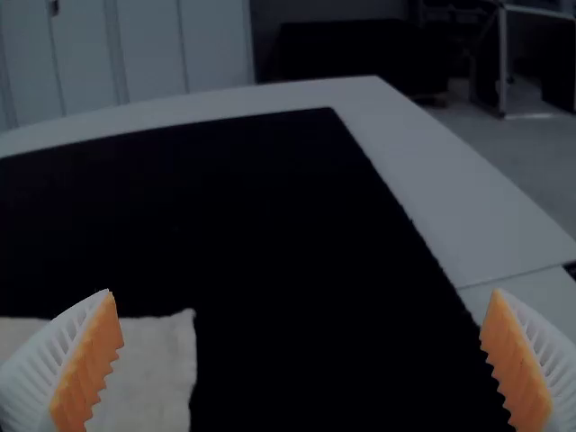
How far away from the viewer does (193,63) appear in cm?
325.7

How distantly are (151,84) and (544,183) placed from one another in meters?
2.636

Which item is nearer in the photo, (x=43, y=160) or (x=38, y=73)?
(x=43, y=160)

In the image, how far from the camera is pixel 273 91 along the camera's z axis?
1027 millimetres

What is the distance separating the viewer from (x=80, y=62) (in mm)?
3092

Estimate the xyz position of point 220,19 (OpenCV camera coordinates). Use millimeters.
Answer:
(-509, -1406, 3109)

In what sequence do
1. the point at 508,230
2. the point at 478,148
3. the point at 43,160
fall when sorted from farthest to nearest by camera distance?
the point at 478,148
the point at 43,160
the point at 508,230

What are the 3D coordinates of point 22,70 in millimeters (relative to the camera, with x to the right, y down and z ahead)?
(-2037, -1159, 3017)

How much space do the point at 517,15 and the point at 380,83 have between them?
369.3 centimetres

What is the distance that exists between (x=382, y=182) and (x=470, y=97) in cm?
306.6

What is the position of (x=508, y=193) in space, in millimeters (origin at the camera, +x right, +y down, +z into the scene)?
(275, -41, 585)

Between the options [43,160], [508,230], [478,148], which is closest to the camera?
[508,230]

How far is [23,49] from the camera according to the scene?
2.930 metres

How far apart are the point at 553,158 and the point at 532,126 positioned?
1.754 feet

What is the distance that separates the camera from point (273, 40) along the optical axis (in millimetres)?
3723

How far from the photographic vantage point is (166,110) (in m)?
0.965

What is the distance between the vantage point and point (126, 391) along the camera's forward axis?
33.1cm

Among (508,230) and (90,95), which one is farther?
(90,95)

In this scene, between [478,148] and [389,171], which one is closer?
[389,171]

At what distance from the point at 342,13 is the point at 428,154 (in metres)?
3.381

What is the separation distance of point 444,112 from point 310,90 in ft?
7.670

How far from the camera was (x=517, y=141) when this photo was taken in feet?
8.671

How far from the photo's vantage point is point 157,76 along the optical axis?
326.4 centimetres
